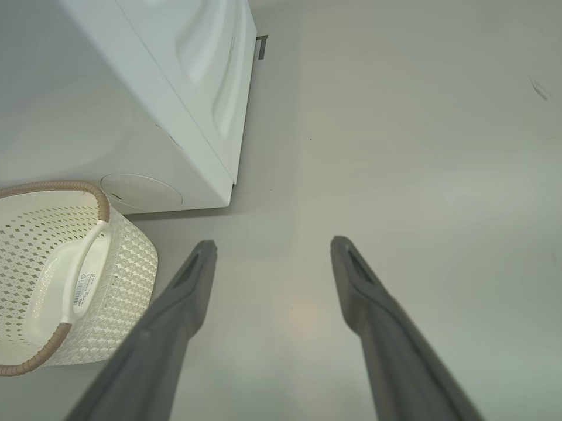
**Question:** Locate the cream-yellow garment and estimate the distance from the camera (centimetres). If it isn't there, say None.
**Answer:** None

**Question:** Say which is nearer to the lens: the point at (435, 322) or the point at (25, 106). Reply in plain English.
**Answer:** In this photo, of the point at (435, 322) and the point at (25, 106), the one closer to the camera is the point at (25, 106).

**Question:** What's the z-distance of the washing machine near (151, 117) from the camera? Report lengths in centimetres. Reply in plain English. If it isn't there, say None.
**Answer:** The washing machine near (151, 117) appears at a camera distance of 27.0 cm.

